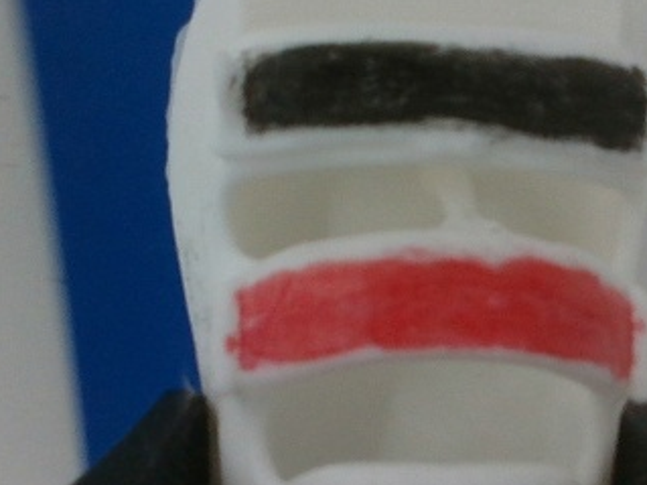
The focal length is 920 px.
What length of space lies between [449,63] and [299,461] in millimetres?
47

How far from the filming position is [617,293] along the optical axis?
16.5 centimetres

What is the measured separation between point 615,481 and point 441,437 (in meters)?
0.022

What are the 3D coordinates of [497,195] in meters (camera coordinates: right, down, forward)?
(0.020, -0.005, 0.104)

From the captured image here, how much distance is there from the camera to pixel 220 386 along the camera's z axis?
0.106m

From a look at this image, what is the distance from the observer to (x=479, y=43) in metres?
0.098

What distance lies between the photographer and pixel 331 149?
9.9cm

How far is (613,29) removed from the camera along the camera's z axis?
0.566 feet

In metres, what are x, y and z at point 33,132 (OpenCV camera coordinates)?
(-0.057, -0.022, 0.183)

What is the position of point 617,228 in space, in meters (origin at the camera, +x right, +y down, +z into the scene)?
(0.055, -0.003, 0.170)

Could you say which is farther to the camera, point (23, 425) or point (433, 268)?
point (23, 425)

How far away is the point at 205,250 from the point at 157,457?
0.024 m

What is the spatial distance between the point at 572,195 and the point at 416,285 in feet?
0.078

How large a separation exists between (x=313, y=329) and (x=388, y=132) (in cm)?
2.3

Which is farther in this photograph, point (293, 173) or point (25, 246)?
point (25, 246)

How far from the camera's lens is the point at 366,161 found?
9.9cm

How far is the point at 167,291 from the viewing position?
18.9 centimetres

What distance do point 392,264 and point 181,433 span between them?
0.099ft

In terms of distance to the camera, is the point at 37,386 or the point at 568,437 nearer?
the point at 568,437

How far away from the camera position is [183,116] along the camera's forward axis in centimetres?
12.2

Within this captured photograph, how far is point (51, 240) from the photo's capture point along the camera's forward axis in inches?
7.36
